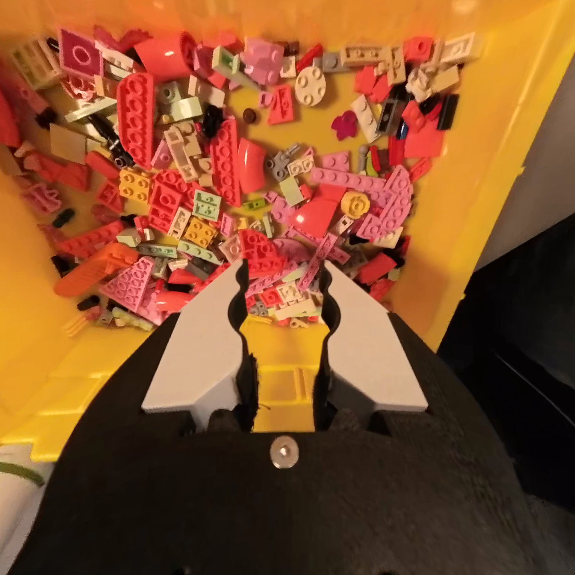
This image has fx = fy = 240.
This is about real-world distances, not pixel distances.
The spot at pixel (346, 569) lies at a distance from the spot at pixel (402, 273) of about 185 millimeters.
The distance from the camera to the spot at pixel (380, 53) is 123 millimeters.
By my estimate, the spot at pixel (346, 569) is 37 millimeters from the camera.
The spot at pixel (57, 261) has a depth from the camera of 171 millimeters.
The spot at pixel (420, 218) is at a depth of 168 millimeters.
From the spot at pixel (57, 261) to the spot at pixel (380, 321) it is 216 millimeters.
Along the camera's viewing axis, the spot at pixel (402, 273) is 193 millimeters out.
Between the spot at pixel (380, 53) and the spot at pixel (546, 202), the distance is 162 millimeters.
